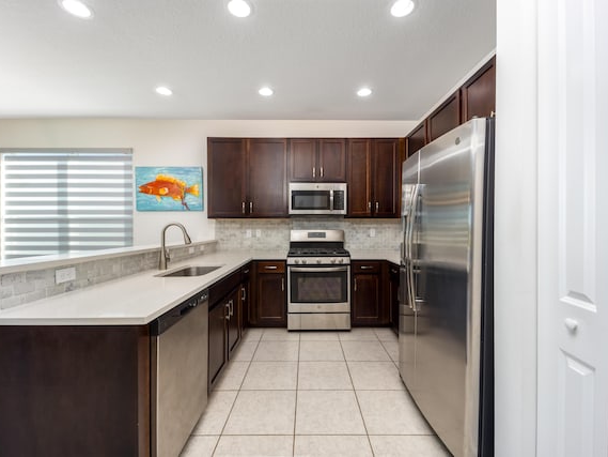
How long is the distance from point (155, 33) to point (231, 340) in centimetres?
258

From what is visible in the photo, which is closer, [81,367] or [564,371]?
[564,371]

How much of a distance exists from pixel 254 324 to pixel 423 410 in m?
2.09

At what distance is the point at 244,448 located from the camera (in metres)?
1.52

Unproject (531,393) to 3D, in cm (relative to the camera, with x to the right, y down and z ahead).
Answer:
(87, 63, 99)

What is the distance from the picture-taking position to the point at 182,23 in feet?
6.42

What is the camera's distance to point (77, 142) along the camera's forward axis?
3.84 metres

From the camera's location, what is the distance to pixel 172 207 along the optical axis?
3.87 meters

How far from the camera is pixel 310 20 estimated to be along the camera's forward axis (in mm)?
1907

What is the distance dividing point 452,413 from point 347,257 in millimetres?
1968

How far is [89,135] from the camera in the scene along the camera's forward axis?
12.6 ft

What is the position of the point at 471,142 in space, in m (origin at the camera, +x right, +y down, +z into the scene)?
(0.79, -0.40, 1.22)

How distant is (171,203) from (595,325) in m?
4.21

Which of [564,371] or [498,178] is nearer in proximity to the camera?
[564,371]

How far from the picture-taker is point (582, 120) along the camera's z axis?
78 centimetres

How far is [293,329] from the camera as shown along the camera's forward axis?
3171 millimetres

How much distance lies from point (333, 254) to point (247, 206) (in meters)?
1.32

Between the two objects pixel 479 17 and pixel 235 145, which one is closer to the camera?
pixel 479 17

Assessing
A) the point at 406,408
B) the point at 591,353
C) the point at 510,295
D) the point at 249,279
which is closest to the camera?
the point at 591,353

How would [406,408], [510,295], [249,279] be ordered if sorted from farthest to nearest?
[249,279], [406,408], [510,295]

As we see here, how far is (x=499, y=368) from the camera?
1.15 m

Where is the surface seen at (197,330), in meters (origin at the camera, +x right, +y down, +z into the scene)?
(-0.63, 0.60, 1.58)

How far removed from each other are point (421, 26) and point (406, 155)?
5.08ft
